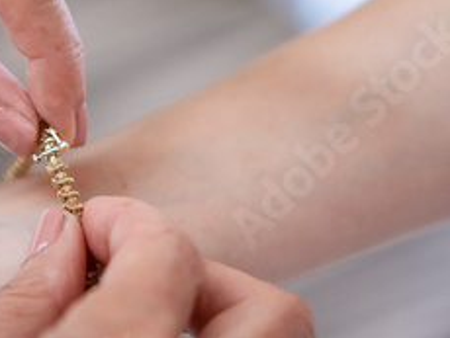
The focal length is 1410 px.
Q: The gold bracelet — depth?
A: 34.5 cm
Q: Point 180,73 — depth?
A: 42.6 cm
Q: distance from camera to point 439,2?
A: 37.4 cm
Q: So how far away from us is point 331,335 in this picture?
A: 36.9 cm
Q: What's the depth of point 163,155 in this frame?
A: 37.2 cm
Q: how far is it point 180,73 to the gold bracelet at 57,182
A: 9.2 cm
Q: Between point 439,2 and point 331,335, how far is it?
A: 9.2 cm
